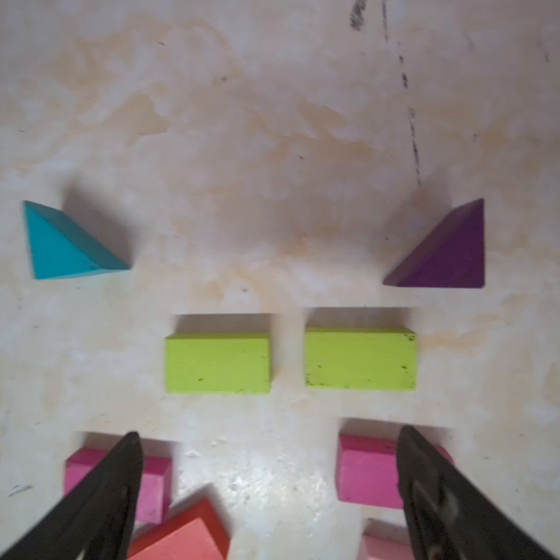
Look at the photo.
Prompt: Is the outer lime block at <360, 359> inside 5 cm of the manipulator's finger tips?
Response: no

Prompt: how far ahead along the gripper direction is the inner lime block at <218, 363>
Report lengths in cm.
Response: 7.4 cm

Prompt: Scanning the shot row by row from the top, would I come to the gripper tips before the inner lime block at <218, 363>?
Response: no

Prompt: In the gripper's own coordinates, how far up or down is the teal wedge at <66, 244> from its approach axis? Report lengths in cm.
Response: 2.7 cm up

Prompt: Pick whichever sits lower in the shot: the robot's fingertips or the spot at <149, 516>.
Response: the spot at <149, 516>

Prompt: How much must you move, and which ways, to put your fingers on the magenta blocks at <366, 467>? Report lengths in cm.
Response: 5.5 cm right, 7.5 cm down and 4.7 cm forward

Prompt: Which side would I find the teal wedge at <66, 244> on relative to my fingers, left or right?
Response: left

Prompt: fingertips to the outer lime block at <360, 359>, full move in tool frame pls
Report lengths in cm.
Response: 5.2 cm right, 2.6 cm down and 7.2 cm forward

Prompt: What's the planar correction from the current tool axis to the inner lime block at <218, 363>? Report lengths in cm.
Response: 2.6 cm left and 3.2 cm down

